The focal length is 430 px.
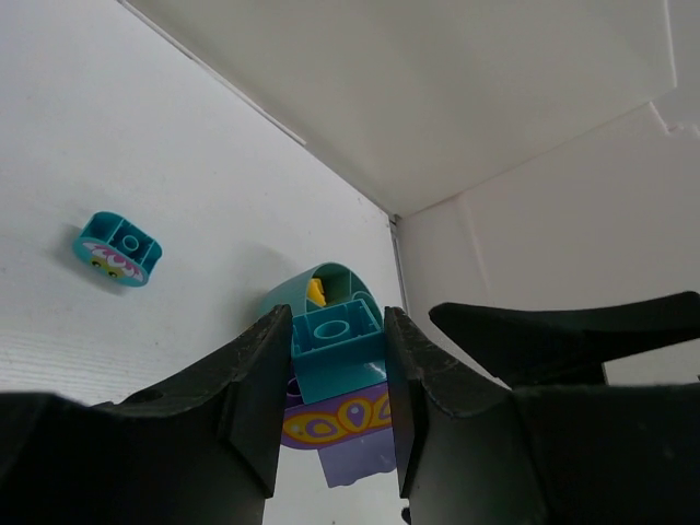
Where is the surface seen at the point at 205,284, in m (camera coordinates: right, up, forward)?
(-0.155, -0.017, 0.448)

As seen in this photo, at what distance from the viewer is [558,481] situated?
1.19 inches

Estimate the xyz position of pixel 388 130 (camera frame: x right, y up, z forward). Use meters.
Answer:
(0.063, 0.244, 0.757)

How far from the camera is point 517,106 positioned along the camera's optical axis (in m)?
0.727

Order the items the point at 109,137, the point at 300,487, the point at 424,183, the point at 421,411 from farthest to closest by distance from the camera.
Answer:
the point at 424,183, the point at 300,487, the point at 109,137, the point at 421,411

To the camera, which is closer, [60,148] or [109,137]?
[60,148]

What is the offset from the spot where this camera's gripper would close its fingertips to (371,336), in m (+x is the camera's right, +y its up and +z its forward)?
(0.012, -0.006, -0.007)

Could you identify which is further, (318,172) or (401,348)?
(318,172)

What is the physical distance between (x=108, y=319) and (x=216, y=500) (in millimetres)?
332

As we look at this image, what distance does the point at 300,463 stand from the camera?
0.470 m

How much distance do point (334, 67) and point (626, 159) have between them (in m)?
0.531

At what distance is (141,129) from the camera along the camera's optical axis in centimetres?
45.0

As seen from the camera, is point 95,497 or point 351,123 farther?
point 351,123

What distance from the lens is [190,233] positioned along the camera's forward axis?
17.96 inches

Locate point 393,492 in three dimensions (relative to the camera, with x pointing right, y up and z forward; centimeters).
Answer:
(5.6, -31.1, 59.0)

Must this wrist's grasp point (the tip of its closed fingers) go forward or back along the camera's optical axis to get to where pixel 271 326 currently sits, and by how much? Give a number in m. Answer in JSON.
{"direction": "back", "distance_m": 0.029}

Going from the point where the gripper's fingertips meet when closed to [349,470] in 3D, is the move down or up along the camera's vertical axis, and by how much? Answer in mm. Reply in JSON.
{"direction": "down", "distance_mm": 58}

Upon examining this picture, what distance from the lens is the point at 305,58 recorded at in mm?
615

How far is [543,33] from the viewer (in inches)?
23.97

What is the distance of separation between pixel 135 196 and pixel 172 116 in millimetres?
134

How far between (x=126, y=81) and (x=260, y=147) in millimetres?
199

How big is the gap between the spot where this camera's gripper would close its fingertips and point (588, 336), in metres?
0.126

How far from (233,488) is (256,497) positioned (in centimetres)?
2.0

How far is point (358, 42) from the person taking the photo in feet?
1.966

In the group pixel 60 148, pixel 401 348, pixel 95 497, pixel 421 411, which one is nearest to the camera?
pixel 95 497

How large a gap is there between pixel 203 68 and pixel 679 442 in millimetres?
657

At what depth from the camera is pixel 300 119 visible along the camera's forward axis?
71.7 centimetres
